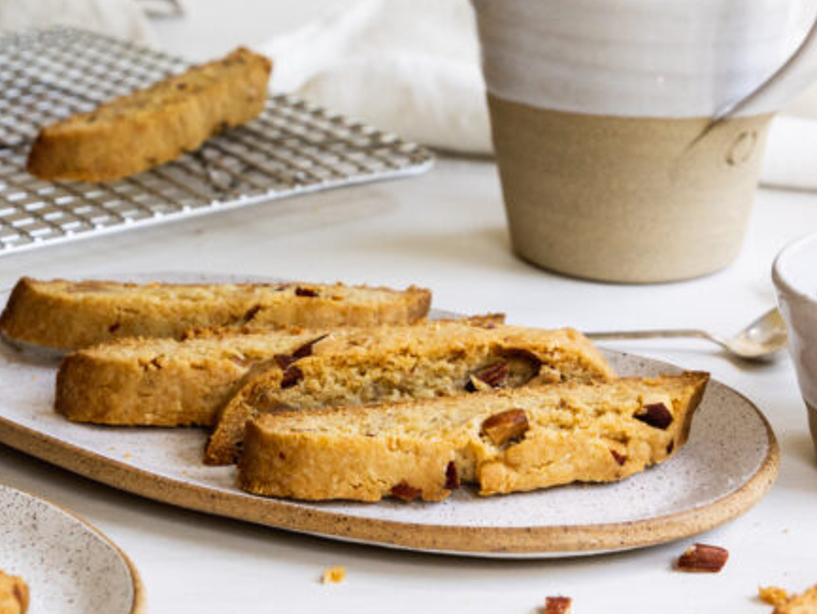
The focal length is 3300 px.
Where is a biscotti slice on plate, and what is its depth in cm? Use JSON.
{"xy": [470, 441], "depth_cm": 82.8}
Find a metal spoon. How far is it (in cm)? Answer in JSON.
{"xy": [736, 344], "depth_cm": 95.0}
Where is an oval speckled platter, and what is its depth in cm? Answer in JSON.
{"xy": [436, 526], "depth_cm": 81.5}
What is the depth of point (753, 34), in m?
0.981
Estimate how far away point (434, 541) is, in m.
0.814
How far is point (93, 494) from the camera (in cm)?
86.1
